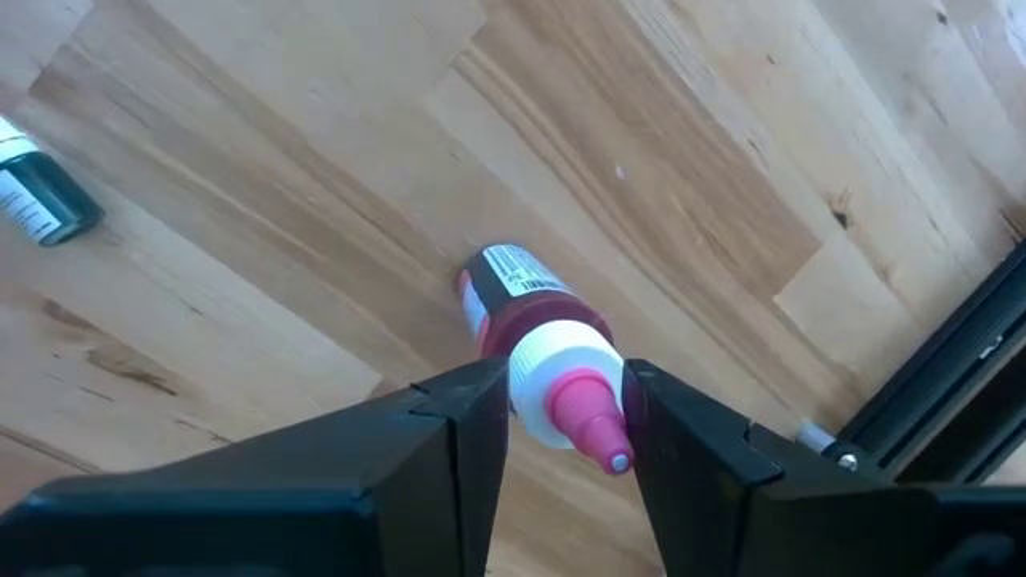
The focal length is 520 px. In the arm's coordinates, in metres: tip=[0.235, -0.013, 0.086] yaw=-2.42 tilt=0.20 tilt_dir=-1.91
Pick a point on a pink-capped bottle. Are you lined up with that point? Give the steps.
Pink-capped bottle: at (537, 347)
Going straight down, the gripper lands at: (573, 376)
Gap right in the picture ≈ -0.007 m
Gap up in the picture ≈ 0.005 m
Picture right, in the arm's axes = (cos(yaw), sin(yaw)) = (cos(-2.42), sin(-2.42)) = (-0.751, -0.661)
Picture up, in the arm's axes = (-sin(yaw), cos(yaw)) = (0.661, -0.751)
Move = gap right × picture right + gap up × picture up = -0.007 × (-0.751, -0.661) + 0.005 × (0.661, -0.751) = (0.009, 0.001) m
Goal = tip + move = (0.235, -0.013) + (0.009, 0.001) = (0.244, -0.012) m
Length of the move = √(0.009² + 0.001²) = 0.009 m
Lined up (within 0.02 m)? 0.009 < 0.02, so yes
